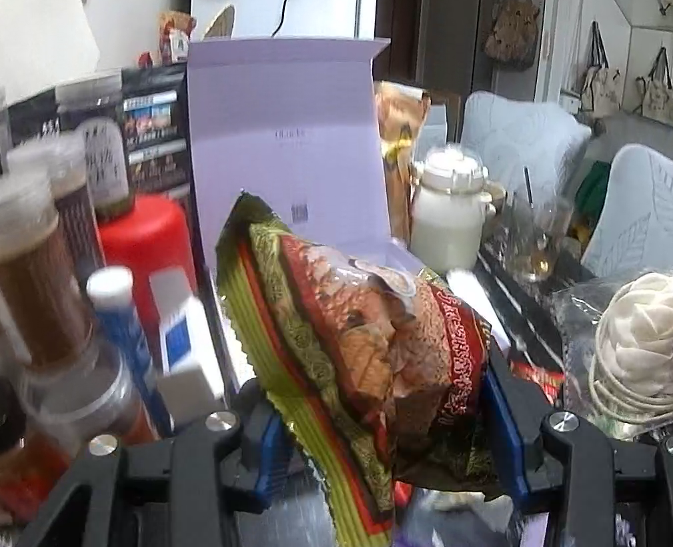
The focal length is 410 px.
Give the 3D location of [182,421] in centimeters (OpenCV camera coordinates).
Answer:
(-10.0, 9.6, 23.8)

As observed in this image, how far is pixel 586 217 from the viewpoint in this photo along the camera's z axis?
198.9cm

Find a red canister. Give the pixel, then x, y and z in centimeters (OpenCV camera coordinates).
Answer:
[150, 239], at (-14.8, -2.4, 30.0)

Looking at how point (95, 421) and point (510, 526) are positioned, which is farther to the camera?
point (510, 526)

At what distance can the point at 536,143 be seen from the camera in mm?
755

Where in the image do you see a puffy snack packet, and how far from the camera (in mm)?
[363, 366], 80 mm

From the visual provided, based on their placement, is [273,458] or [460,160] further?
[460,160]

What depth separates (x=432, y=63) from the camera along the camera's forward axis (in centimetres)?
343.2

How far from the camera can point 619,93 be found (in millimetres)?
1767

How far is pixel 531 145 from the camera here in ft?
2.522

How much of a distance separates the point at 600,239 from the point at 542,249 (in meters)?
0.158

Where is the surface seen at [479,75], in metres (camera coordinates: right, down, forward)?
(1.090, -1.531, 2.768)

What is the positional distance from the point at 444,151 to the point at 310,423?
45.6 cm

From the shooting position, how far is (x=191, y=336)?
289 mm

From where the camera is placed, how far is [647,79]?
1745 mm

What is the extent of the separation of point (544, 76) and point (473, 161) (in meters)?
1.753

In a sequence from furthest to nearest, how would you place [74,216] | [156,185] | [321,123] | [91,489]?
[321,123] > [156,185] > [74,216] > [91,489]

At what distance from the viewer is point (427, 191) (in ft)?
1.587

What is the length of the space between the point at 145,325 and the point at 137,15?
772 millimetres
